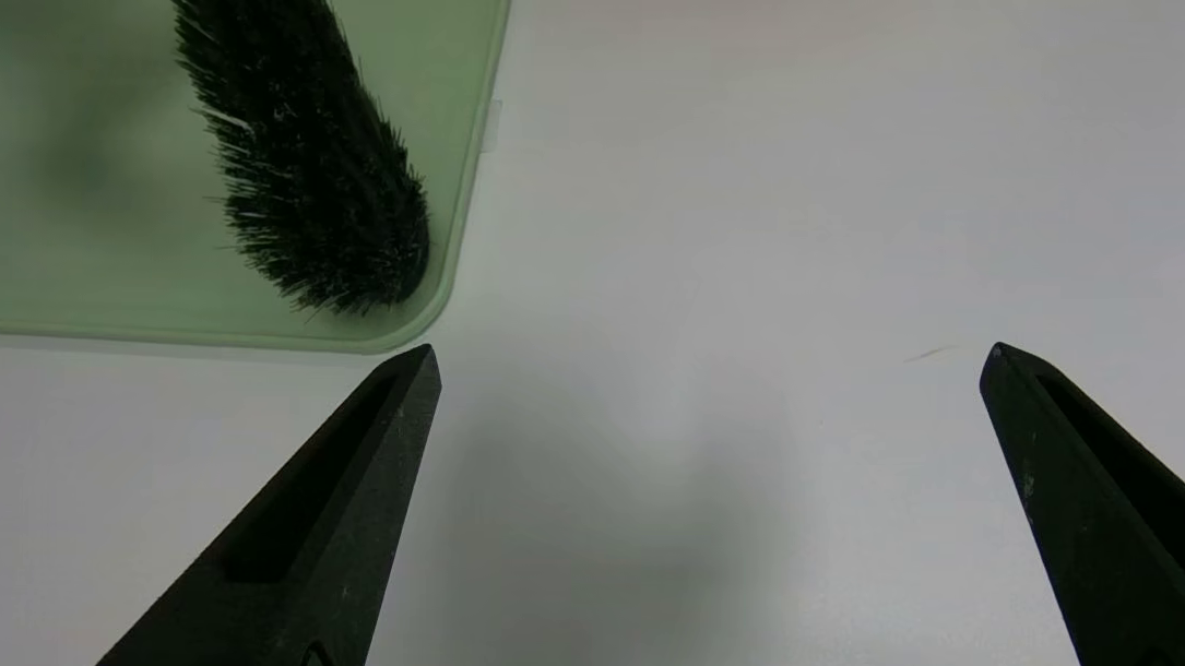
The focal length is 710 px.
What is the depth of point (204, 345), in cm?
29.9
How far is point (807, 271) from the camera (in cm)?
30.1
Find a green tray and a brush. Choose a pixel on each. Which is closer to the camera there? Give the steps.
Green tray: pixel (90, 254), depth ≈ 31.4 cm
Brush: pixel (328, 203), depth ≈ 24.1 cm
Comparison: 24.1 < 31.4
Closer to the camera: brush
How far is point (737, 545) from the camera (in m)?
0.262
